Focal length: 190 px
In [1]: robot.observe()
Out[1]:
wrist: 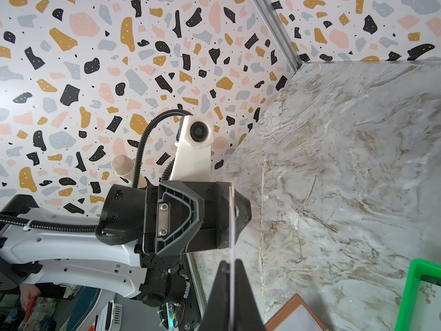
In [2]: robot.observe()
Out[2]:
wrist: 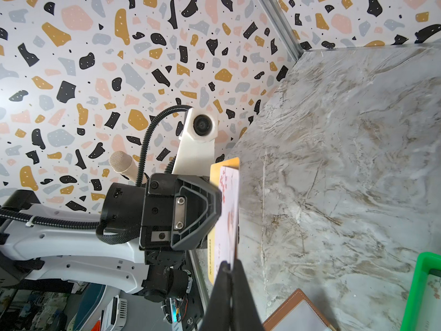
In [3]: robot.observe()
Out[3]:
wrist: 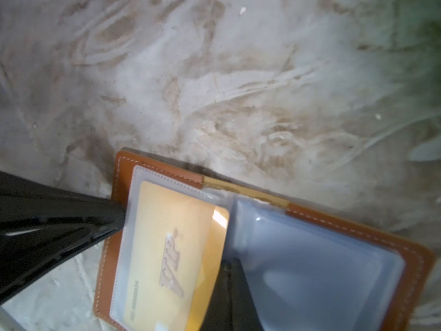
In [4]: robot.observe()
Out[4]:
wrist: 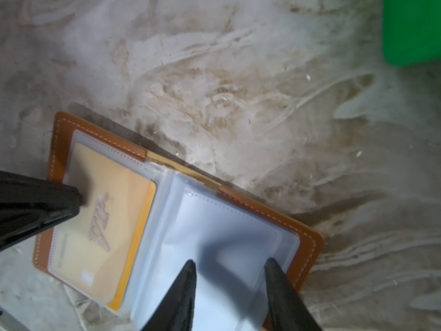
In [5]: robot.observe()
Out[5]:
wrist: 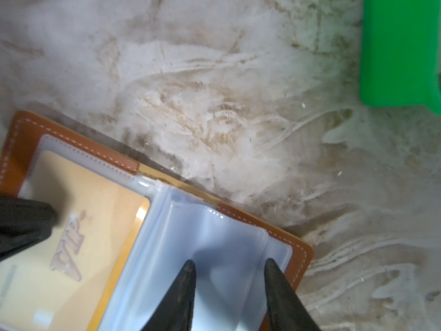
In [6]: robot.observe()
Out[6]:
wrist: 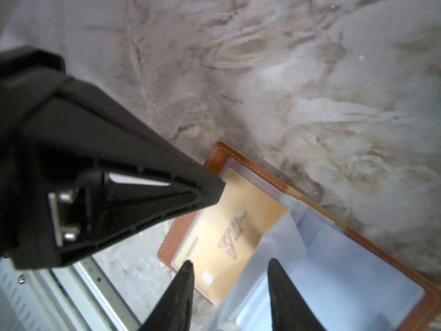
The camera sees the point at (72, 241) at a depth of 8.0 centimetres.
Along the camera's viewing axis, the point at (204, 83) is 14.7 centimetres out.
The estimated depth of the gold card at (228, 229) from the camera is 13.6 centimetres.
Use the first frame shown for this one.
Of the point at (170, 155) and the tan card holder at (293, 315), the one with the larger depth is the point at (170, 155).
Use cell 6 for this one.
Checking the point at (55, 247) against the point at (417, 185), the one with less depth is the point at (55, 247).
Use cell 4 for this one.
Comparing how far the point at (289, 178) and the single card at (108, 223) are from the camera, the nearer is the point at (289, 178).
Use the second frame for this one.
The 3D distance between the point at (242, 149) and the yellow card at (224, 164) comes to 51.4 centimetres.
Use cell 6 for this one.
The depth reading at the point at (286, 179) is 12.7 centimetres.
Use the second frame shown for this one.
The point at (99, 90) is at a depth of 55.9 centimetres.
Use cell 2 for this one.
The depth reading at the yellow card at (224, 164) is 13.5 centimetres.
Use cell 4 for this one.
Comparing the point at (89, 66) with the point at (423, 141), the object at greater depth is the point at (89, 66).
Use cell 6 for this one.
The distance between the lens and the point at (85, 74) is 19.2 centimetres.
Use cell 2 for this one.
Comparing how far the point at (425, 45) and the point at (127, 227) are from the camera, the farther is the point at (425, 45).
